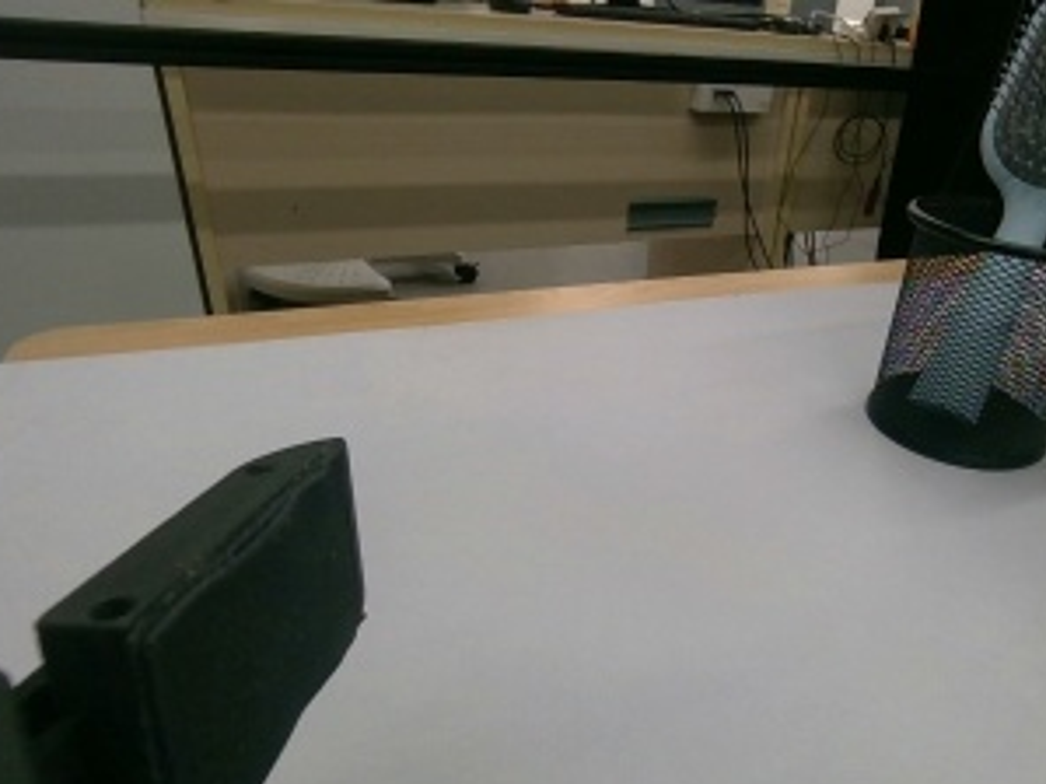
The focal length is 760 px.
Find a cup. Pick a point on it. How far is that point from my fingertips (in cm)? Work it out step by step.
Where the fingertips would meet: pixel (699, 470), depth ≈ 11.4 cm
Cup: pixel (1002, 302), depth ≈ 29.6 cm
Ahead = object depth - fingertip depth = 29.6 - 11.4 = 18.2 cm
Right of the fingertips ≈ 13.4 cm
Down from the fingertips ≈ -5.4 cm
Distance = √(ahead² + right² + down²) = √(18.2² + 13.4² + (-5.4)²) = 23.2 cm
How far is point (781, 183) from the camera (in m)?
1.679
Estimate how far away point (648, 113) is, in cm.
147.9
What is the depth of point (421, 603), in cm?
23.2
